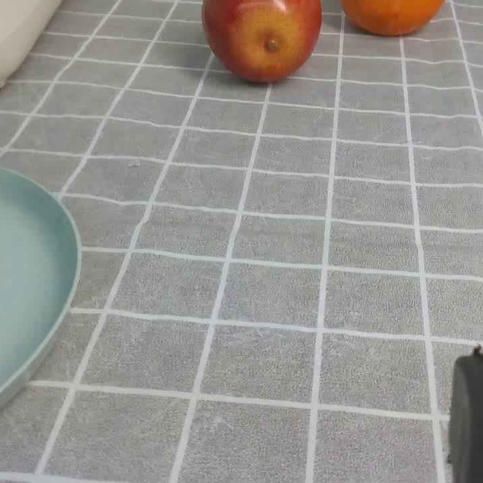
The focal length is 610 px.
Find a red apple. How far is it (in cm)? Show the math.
Position in the image: (262, 32)
Edges: (207, 41), (316, 41)
Size in pixels = 316 - 207 = 109 px
Actual size ~ 7.3 cm
Distance = focal length * actual size / size in pixels = 610 * 7.3 / 109 = 40.9 cm
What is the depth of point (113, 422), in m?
0.236
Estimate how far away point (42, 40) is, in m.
0.471
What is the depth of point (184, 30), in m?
0.495
